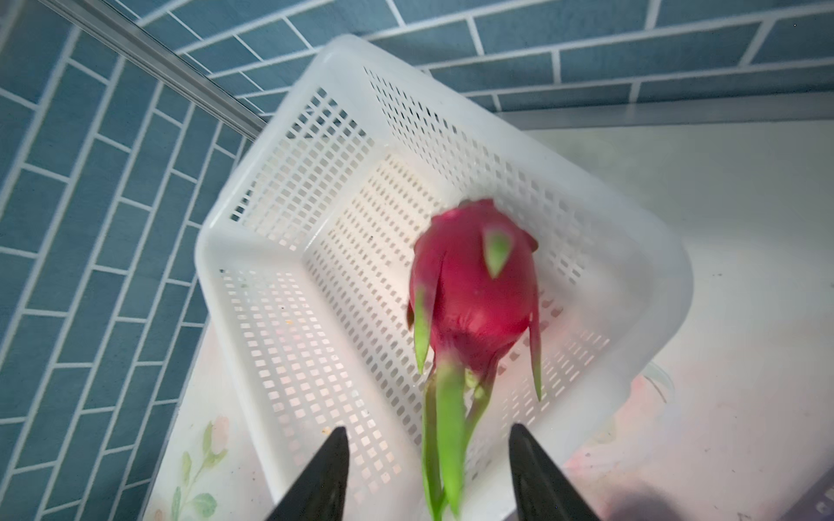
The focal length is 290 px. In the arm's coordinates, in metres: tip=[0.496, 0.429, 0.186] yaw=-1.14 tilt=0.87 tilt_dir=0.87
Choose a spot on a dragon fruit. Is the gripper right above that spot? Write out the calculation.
Dragon fruit: at (473, 291)
Spot straight below the gripper: (510, 398)
Offset right in the image ≈ -0.002 m
Offset up in the image ≈ 0.059 m
Image right, in the arm's axes = (cos(yaw), sin(yaw)) = (cos(-1.14), sin(-1.14)) = (0.418, -0.909)
Image up, in the arm's axes = (-sin(yaw), cos(yaw)) = (0.909, 0.418)
Move = offset right × image right + offset up × image up = -0.002 × (0.418, -0.909) + 0.059 × (0.909, 0.418) = (0.053, 0.026) m
New position = tip + move = (0.496, 0.429) + (0.053, 0.026) = (0.549, 0.455) m
Length of the move = √(0.053² + 0.026²) = 0.059 m
Lined up (within 0.02 m)? 0.059 ≥ 0.02, so no
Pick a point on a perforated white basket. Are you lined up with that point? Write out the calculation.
Perforated white basket: at (375, 147)
Spot straight below the gripper: (510, 398)
Offset right in the image ≈ -0.144 m
Offset up in the image ≈ 0.263 m
Image right, in the arm's axes = (cos(yaw), sin(yaw)) = (cos(-1.14), sin(-1.14)) = (0.418, -0.909)
Image up, in the arm's axes = (-sin(yaw), cos(yaw)) = (0.909, 0.418)
Move = offset right × image right + offset up × image up = -0.144 × (0.418, -0.909) + 0.263 × (0.909, 0.418) = (0.179, 0.241) m
New position = tip + move = (0.496, 0.429) + (0.179, 0.241) = (0.675, 0.670) m
Length of the move = √(0.179² + 0.241²) = 0.300 m
Lined up (within 0.02 m)? 0.300 ≥ 0.02, so no
